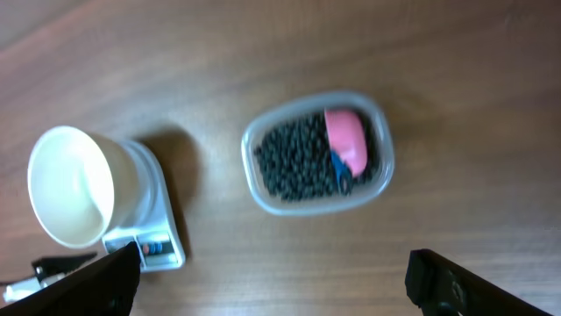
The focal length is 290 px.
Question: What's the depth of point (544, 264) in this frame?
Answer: 30.4 cm

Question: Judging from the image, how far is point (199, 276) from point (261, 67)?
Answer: 33.5 cm

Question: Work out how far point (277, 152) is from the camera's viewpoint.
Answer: 33.2 cm

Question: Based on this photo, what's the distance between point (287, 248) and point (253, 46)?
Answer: 28.5 cm

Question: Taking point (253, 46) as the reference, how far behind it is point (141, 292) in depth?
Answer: 10.2 cm

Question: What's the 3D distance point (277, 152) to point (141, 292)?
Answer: 37.9 cm

